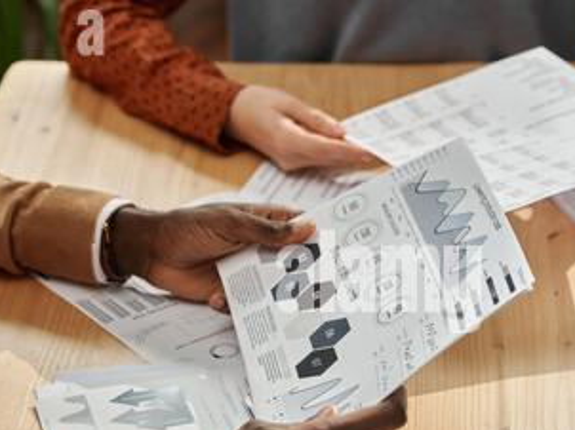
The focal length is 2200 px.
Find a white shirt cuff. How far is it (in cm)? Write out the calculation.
Location: (99, 236)
Edges: (94, 276), (115, 198)
Apparent size = sqrt((115 - 94)^2 + (276 - 198)^2) = 81 px
Real size ≈ 8.0 cm
Distance from the camera = focal length * real size / apparent size = 2200 * 8.0 / 81 = 217.3 cm
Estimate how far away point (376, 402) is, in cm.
186.4
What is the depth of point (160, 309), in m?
2.126
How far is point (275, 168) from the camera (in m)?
2.367
